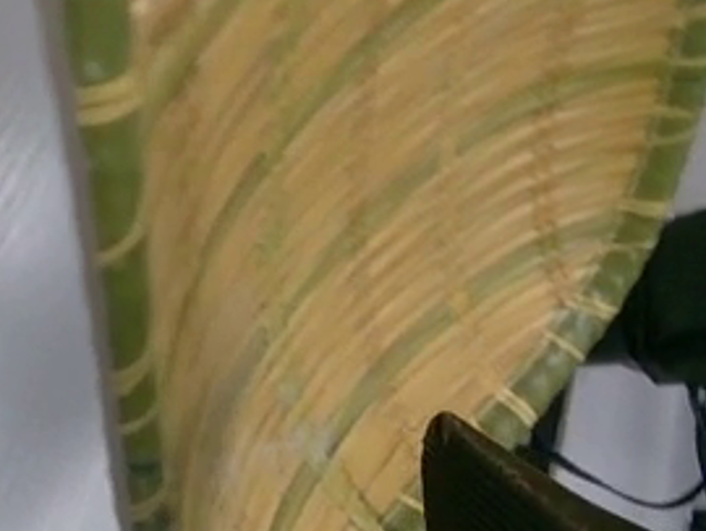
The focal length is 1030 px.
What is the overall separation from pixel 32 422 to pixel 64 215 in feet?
0.226

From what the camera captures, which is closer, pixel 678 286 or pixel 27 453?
pixel 27 453

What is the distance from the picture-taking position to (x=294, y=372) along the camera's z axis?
19.7 centimetres

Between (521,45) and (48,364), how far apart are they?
18.6 cm

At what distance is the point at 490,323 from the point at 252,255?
9.8cm

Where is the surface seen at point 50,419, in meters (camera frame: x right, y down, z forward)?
(-0.095, 0.049, 0.313)

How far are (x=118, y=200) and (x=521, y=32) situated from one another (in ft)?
0.404

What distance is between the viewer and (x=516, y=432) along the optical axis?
0.258 m

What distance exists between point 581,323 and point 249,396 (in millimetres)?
106

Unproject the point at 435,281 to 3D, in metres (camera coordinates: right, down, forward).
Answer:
(0.017, 0.004, 0.225)

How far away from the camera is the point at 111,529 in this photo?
0.331 metres

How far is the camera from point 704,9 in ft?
0.699

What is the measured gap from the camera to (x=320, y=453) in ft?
0.706

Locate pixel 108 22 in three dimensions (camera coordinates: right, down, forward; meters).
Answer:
(-0.019, -0.019, 0.078)

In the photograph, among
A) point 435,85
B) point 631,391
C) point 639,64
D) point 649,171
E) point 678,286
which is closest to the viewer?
point 435,85

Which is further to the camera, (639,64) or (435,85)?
(639,64)

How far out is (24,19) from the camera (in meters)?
0.323

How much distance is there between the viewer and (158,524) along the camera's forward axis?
0.123 m

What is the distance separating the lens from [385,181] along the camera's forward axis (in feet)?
0.631

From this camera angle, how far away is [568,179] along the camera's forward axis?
23.5 centimetres

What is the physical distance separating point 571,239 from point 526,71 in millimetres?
54

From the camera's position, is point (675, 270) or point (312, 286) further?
point (675, 270)

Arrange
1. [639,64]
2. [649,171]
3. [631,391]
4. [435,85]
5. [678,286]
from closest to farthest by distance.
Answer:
[435,85], [639,64], [649,171], [678,286], [631,391]
